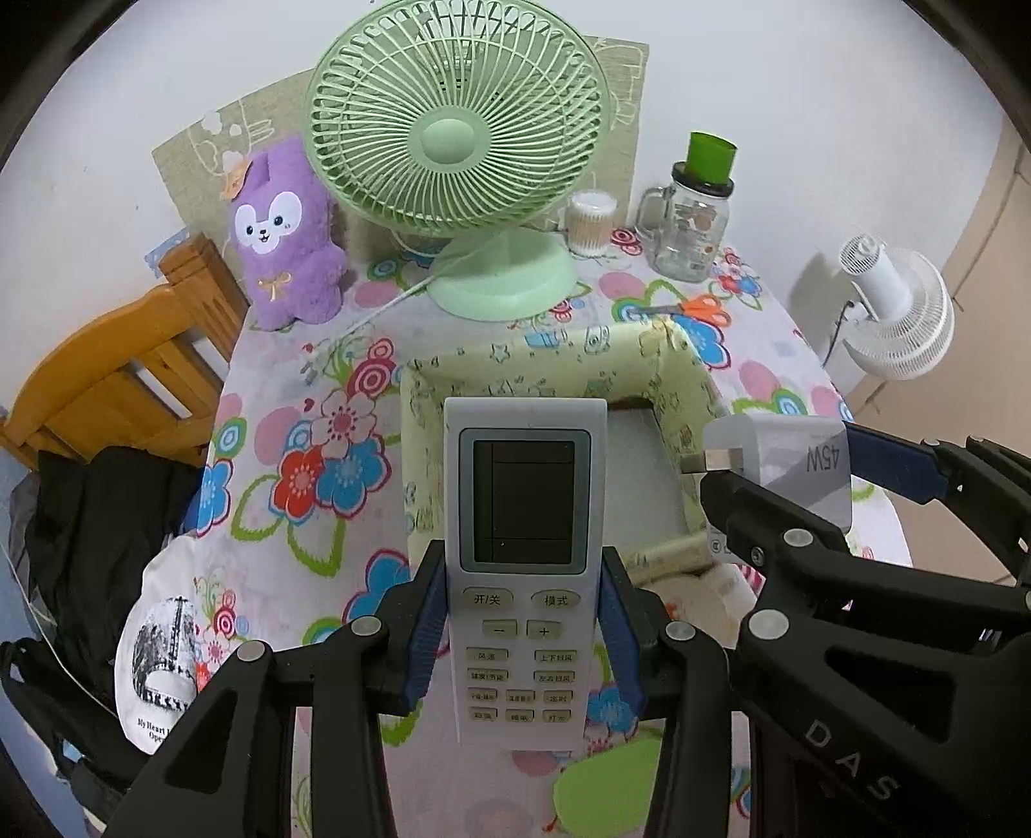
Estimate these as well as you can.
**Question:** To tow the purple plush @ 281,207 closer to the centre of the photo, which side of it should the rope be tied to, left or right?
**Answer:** right

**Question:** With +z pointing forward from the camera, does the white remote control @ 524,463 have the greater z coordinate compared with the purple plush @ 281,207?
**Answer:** no

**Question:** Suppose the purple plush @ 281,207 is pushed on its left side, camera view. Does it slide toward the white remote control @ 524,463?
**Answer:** yes

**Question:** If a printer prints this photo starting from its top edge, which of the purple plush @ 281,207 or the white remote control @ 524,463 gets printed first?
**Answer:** the purple plush

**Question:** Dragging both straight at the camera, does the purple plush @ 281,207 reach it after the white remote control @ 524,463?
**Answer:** yes

